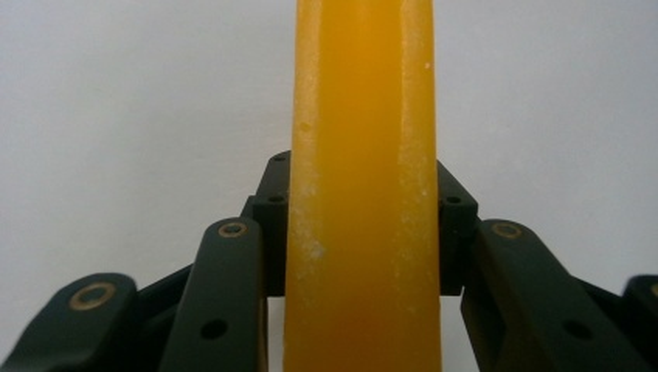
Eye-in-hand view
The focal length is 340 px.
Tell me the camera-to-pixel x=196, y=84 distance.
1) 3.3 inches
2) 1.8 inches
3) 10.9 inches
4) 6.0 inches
4
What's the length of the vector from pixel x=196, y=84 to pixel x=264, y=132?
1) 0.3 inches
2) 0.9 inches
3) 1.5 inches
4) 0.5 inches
3
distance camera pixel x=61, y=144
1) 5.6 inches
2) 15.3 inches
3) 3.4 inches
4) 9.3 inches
1
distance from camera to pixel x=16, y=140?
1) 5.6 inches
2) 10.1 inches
1
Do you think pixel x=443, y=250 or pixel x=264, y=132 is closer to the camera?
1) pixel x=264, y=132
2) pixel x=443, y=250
2
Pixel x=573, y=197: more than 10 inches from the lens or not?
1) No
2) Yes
1
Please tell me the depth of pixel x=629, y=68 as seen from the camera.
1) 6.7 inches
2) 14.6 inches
1
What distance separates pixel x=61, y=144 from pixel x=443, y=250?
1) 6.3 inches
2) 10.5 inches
1
